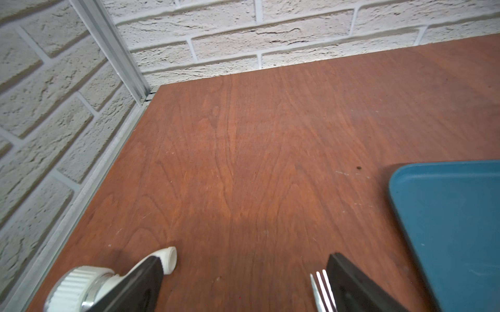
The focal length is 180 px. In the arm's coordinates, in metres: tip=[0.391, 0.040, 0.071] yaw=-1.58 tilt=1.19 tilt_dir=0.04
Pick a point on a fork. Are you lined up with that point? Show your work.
Fork: pixel (322, 291)
Where the gripper would land, going straight down: (258, 276)
Gap right in the picture ≈ 0.047 m
Gap up in the picture ≈ -0.011 m
Picture right, in the arm's axes = (cos(yaw), sin(yaw)) = (cos(-1.58), sin(-1.58)) = (-0.009, -1.000)
Picture up, in the arm's axes = (-sin(yaw), cos(yaw)) = (1.000, -0.009)
Move = gap right × picture right + gap up × picture up = 0.047 × (-0.009, -1.000) + (-0.011) × (1.000, -0.009) = (-0.011, -0.047) m
Target = tip + move = (0.391, 0.040) + (-0.011, -0.047) = (0.380, -0.007) m
Distance to move = √((-0.011)² + (-0.047)²) = 0.048 m
Lined up (within 0.02 m)? 0.048 ≥ 0.02, so no
